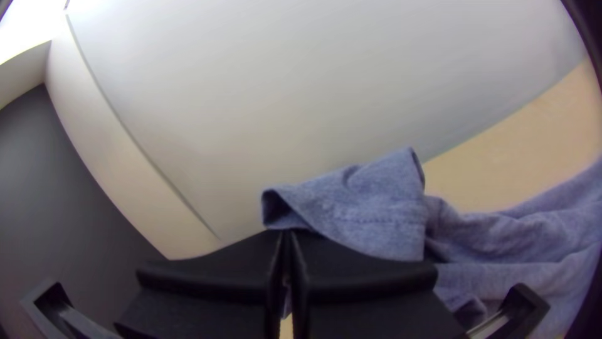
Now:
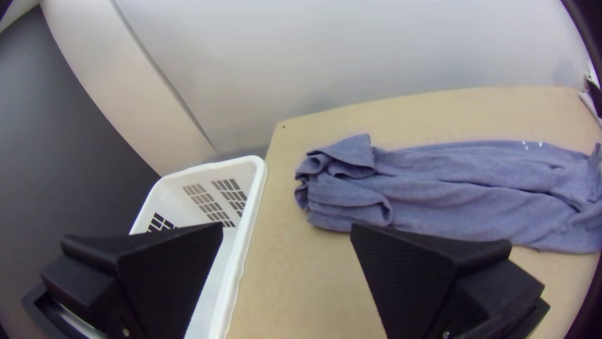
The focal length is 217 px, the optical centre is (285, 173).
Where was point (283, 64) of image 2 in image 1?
[274, 151]
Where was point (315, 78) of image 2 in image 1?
[312, 162]
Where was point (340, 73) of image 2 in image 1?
[340, 149]
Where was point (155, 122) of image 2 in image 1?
[161, 216]
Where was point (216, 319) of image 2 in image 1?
out of view
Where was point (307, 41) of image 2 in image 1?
[294, 119]
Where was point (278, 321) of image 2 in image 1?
out of view
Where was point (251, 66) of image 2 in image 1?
[240, 158]
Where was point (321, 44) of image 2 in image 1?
[310, 120]
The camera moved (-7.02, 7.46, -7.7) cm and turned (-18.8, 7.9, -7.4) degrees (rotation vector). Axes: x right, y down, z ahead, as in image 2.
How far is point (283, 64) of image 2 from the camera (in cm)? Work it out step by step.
Same point in image 1: (274, 151)
Lens distortion: too large to triangulate
Depth by eye ≈ 52.4 cm
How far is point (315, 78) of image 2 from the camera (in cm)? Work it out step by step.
Same point in image 1: (312, 162)
Lens distortion: too large to triangulate
Depth by eye ≈ 53.7 cm
